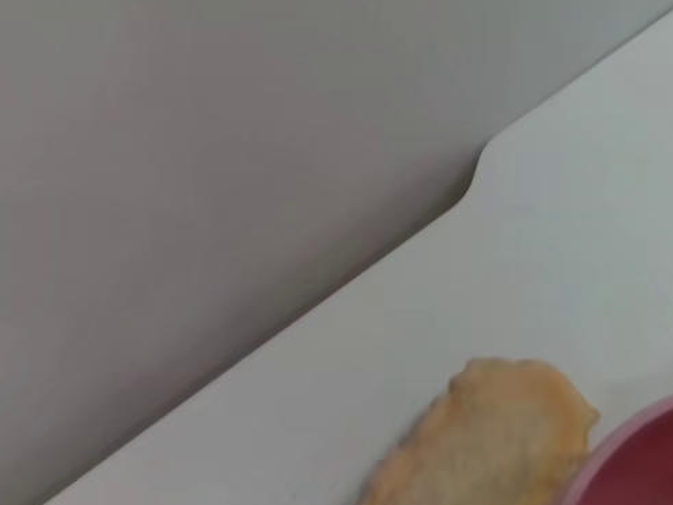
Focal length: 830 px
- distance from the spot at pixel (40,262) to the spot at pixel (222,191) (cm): 8.9
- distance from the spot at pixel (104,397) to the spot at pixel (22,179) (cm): 14.2
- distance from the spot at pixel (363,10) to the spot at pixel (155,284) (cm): 15.6
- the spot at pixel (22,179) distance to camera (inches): 11.8
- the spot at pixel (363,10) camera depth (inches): 14.8
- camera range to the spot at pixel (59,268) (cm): 33.7
